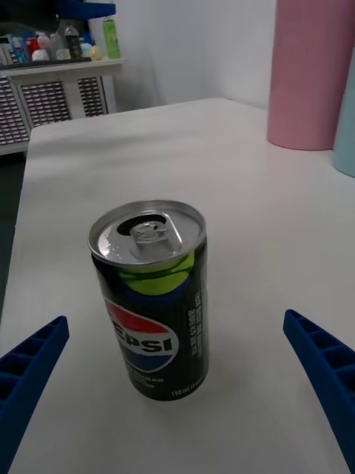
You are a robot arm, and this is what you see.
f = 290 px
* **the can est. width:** 49 mm.
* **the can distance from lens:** 118 mm.
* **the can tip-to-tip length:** 111 mm.
